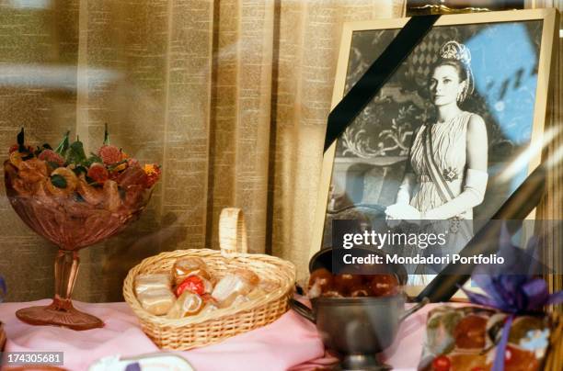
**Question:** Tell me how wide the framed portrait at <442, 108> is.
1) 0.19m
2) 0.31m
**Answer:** 2

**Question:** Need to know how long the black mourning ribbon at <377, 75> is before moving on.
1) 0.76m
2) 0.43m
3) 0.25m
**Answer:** 3

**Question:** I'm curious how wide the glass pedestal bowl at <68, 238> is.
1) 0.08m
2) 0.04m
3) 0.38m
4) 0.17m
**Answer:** 4

